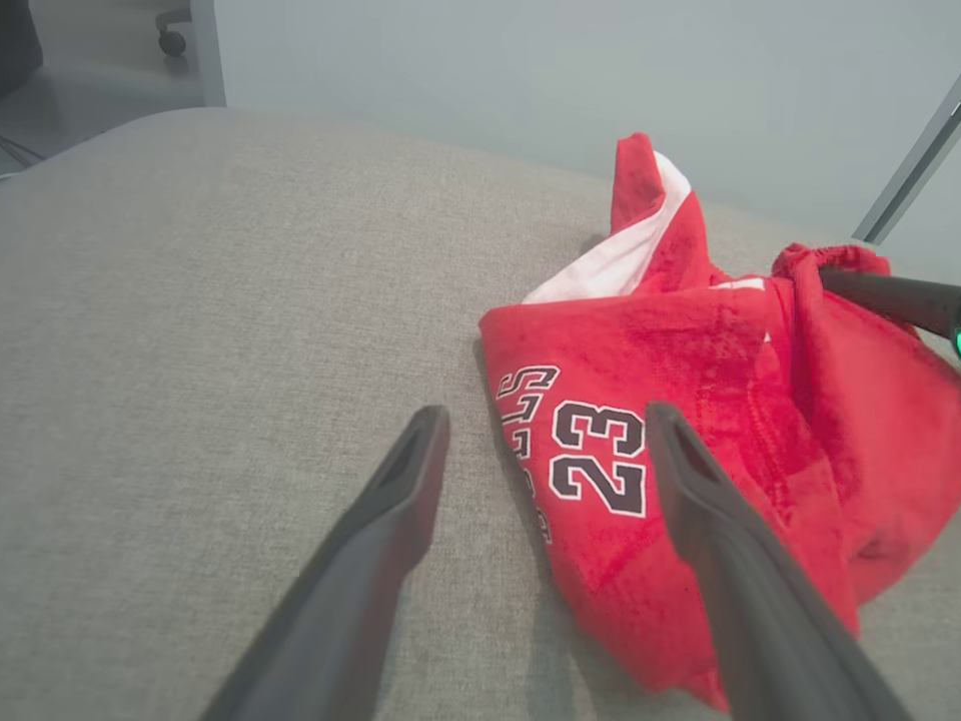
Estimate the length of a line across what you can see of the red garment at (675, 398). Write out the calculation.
Physical span ≈ 16.2 cm
Opposite edges: (543, 286), (893, 582)
Apparent span = √((893 − 543)² + (582 − 286)²) = 458 px
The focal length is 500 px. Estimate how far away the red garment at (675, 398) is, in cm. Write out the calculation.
Depth = focal length × physical span / apparent span = 500 × 16.2 / 458 = 17.7 cm
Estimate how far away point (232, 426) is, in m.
0.16
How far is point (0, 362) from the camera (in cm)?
16.2
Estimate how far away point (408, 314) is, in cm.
21.8
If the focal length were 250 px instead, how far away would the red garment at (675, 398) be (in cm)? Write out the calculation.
Depth = focal length × physical span / apparent span = 250 × 16.2 / 458 = 8.8 cm
